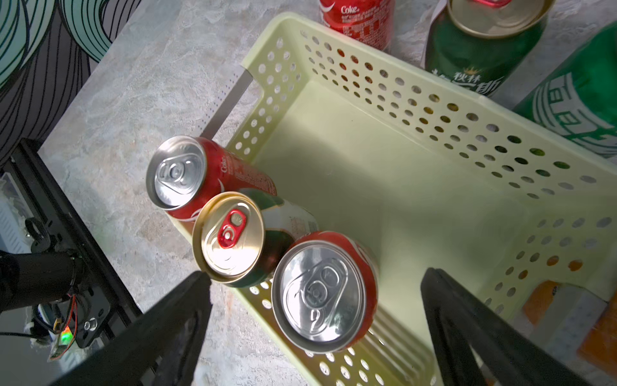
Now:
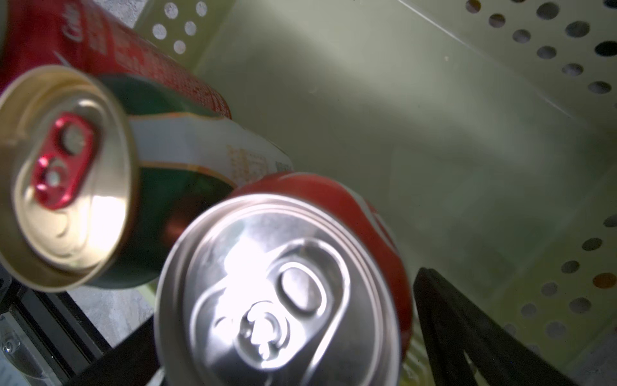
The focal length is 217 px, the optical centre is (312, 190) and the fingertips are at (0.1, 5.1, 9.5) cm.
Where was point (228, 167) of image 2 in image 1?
[290, 228]
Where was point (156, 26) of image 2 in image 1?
[237, 143]
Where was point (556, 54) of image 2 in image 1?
[485, 166]
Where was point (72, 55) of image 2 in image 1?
[222, 179]
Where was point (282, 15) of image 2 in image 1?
[308, 129]
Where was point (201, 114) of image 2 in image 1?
[279, 203]
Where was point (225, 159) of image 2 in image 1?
[289, 224]
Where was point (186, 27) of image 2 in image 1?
[252, 140]
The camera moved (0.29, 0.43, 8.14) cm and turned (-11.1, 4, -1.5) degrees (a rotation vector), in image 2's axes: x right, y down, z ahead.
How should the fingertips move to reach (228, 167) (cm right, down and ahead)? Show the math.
In image 1: (290, 228)
Lens distortion: small
Without the rotation = (290, 228) rotated by (11.1, -4, 1.5) degrees = (275, 185)
Parallax in x = 275 - 228 = 47 px
Pixels from centre = 275 - 312 = -37 px
Depth = (focal length · move right - pixels from centre · move ahead) / parallax = (217 · 0.29 - (-37) · 8.14) / 47 = (62.93 - (-301.18)) / 47 = 364.11 / 47 = 7.7 cm
Right of the camera = (x - centre x) · depth / focal length = (228 - 312) · 7.7 / 217 = -3.0 cm
Down from the camera = (y - centre y) · depth / focal length = (167 - 190) · 7.7 / 217 = -0.8 cm
Offset = (right, down, depth) - fingertips = (-3.0, -0.8, 7.7) - (0.1, 5.1, 9.5) = (-3.1, -5.9, -1.8) cm
Is that point where the fingertips would close? no
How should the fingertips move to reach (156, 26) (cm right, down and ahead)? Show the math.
In image 1: (237, 143)
Lens distortion: small
Without the rotation = (237, 143) rotated by (11.1, -4, 1.5) degrees = (216, 92)
Parallax in y = 92 - 26 = 66 px
Pixels from centre = 92 - 190 = -98 px
Depth = (focal length · move down - pixels from centre · move ahead) / parallax = (217 · 0.43 - (-98) · 8.14) / 66 = (93.31 - (-797.72)) / 66 = 891.03 / 66 = 13.5 cm
Right of the camera ≈ -9.8 cm
Down from the camera ≈ -9.6 cm
Offset = (right, down, depth) - fingertips = (-9.8, -9.6, 13.5) - (0.1, 5.1, 9.5) = (-9.9, -14.7, 4.0) cm
Is that point where the fingertips would close? no
